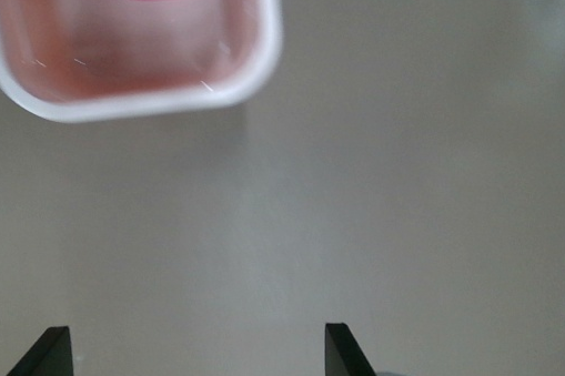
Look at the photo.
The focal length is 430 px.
<question>Which way is the box at <124, 105> from the gripper, left or right?</question>
<answer>left</answer>
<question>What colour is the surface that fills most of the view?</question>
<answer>It is a dull grey.</answer>
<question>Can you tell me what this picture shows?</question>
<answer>A reddish-pink container with a white rim sits at the top left, partly out of frame, over a plain grey surface, with two dark gripper tips at the bottom edge.</answer>
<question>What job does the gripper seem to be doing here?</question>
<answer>Possibly approaching or moving past a container; it's unclear.</answer>
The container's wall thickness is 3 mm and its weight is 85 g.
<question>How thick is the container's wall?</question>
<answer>3 mm</answer>
<question>How far must you still advance to be level with the box at <124, 105> (inches)?</question>
<answer>7.8in</answer>
<question>Based on the wrist camera, what up or down move of the end effector aligns it with the box at <124, 105> (inches)?</question>
<answer>3.7in up</answer>
